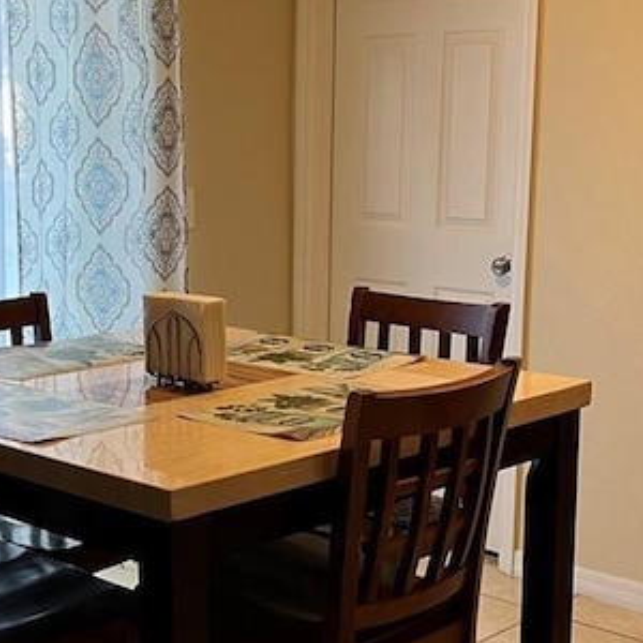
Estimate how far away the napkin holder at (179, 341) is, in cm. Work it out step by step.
Edges: (184, 293), (184, 392)
Actual size ≈ 17.7 cm
Apparent size = 392 - 293 = 99 px
Focal length ≈ 1330 px
Depth = focal length * actual size / apparent size = 1330 * 17.7 / 99 = 237.8 cm
